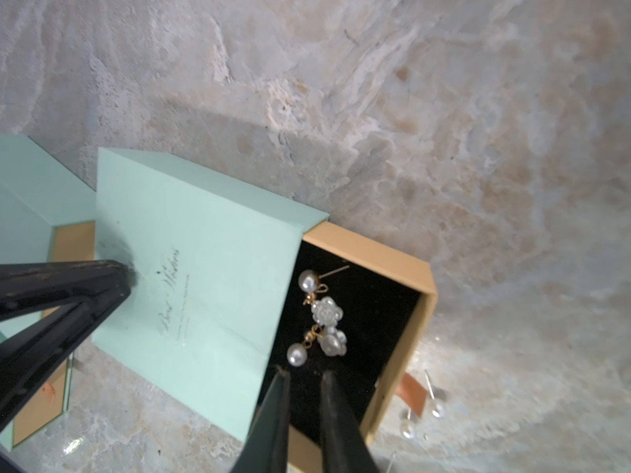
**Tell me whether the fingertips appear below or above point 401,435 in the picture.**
Above.

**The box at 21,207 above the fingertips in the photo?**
Yes.

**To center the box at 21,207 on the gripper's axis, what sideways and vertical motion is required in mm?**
left 143 / up 41

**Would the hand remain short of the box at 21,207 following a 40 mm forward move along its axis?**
Yes.

